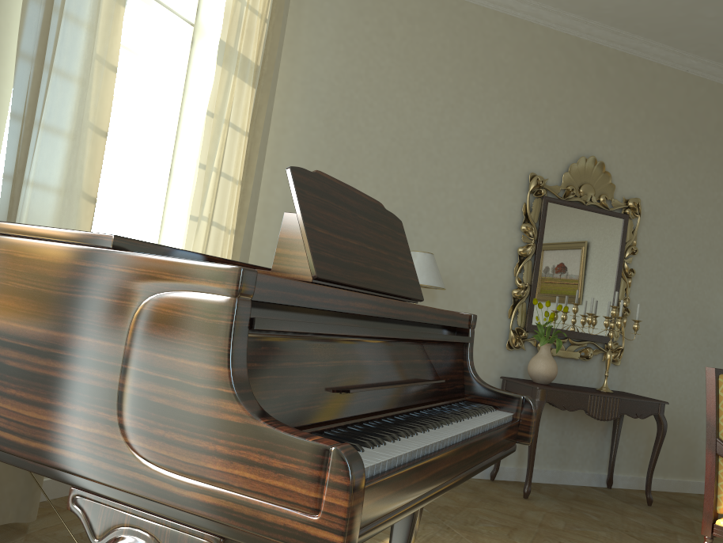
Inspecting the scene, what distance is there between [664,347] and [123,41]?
474cm

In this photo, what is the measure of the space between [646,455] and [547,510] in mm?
1661

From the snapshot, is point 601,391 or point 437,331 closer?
point 437,331

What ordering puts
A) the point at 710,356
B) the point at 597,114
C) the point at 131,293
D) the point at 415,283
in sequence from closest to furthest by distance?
the point at 131,293
the point at 415,283
the point at 597,114
the point at 710,356

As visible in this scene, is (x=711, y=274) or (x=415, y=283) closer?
(x=415, y=283)

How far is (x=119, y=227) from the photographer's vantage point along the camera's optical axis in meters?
3.98

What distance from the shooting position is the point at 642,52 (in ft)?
18.9

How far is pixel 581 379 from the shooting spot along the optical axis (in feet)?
18.3

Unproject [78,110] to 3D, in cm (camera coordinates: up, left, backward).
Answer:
(69, 120, -295)

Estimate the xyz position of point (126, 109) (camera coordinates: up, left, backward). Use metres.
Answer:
(0.91, 1.32, -3.92)

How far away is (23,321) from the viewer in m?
1.32

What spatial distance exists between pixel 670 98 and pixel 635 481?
3.17m

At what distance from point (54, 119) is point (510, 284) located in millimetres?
3521

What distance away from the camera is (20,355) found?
1.31 metres

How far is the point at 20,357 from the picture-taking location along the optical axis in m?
1.31

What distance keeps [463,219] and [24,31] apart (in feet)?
10.8

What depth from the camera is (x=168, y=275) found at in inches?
46.8

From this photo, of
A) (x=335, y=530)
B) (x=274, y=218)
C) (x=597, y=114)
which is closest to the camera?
(x=335, y=530)

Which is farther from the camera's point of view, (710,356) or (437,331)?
(710,356)

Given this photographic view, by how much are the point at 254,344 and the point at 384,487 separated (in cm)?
34

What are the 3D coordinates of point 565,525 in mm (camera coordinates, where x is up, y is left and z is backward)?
(-1543, -1239, -4322)

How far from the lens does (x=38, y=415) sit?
4.18ft

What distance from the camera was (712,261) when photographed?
6069mm
